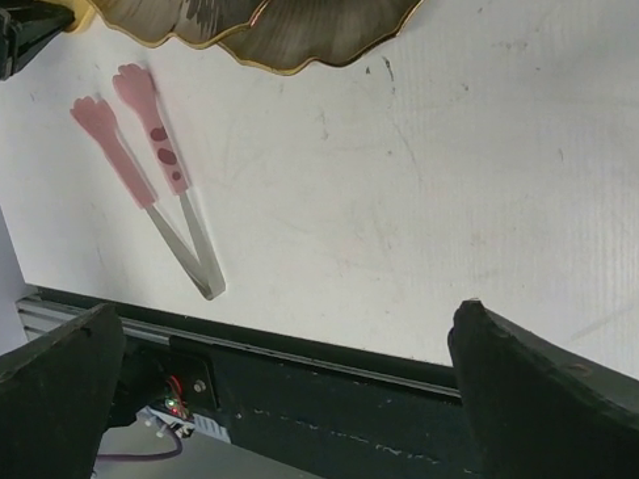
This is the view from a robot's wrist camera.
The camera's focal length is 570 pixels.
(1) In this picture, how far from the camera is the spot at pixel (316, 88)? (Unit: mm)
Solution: 444 mm
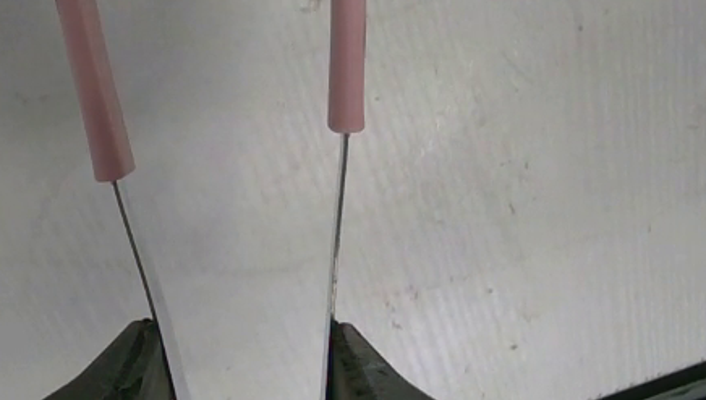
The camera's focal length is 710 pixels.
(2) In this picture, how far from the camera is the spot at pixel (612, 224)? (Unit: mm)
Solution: 261 mm
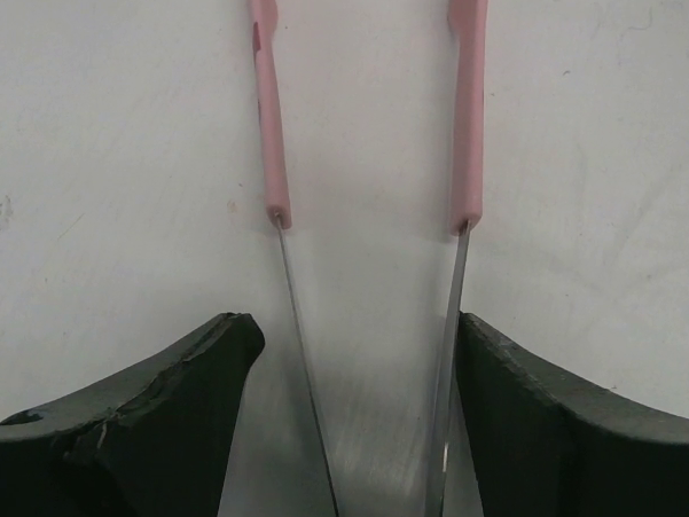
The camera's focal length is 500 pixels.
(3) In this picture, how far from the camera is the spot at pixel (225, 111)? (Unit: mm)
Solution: 182 mm
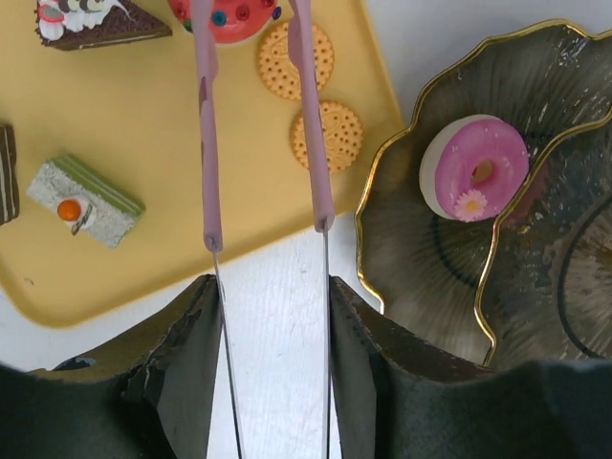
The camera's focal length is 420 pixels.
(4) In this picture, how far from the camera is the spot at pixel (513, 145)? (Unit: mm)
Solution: 262 mm
